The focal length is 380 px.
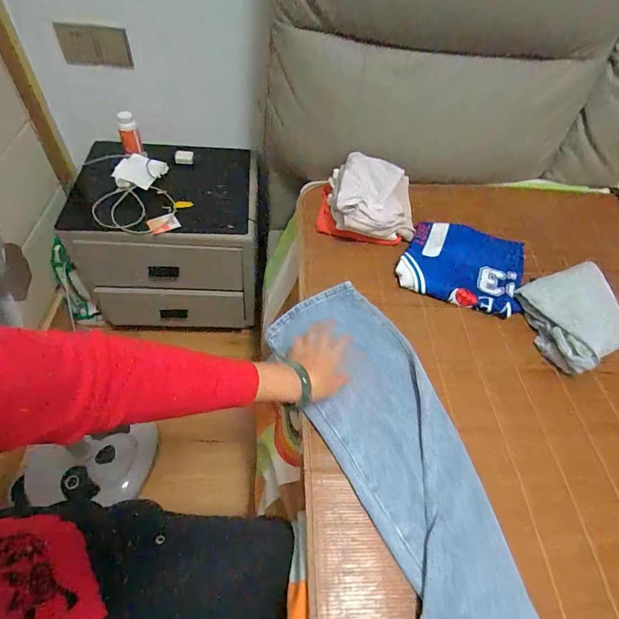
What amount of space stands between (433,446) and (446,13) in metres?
0.802

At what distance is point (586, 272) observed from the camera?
0.707m

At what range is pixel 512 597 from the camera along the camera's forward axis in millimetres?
443

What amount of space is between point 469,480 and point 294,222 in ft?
2.295

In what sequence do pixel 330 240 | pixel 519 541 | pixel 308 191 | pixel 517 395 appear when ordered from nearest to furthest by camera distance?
1. pixel 519 541
2. pixel 517 395
3. pixel 330 240
4. pixel 308 191

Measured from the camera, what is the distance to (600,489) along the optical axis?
1.745 ft

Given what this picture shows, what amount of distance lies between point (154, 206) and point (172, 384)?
75.8 cm

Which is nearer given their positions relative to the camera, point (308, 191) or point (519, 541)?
point (519, 541)

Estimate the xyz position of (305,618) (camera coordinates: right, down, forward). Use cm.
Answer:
(-0.5, 36.2, 44.1)

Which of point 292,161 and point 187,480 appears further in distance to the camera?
point 292,161

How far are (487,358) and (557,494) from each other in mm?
218

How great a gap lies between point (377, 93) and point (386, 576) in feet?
3.189

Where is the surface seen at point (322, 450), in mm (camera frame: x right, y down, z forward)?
(19, 198, 527)

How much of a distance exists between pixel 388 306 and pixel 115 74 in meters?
0.916

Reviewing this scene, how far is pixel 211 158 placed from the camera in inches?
42.98

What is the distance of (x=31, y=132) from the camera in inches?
44.65

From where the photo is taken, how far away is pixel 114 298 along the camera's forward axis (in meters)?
1.085

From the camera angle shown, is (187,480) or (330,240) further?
(187,480)

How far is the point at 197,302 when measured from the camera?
111.2 cm

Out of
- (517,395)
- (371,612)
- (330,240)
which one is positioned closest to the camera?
(371,612)

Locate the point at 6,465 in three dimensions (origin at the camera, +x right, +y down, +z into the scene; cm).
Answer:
(-68.9, 35.5, 85.5)

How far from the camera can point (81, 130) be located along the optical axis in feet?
3.684

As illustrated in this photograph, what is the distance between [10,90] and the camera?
101.3 cm
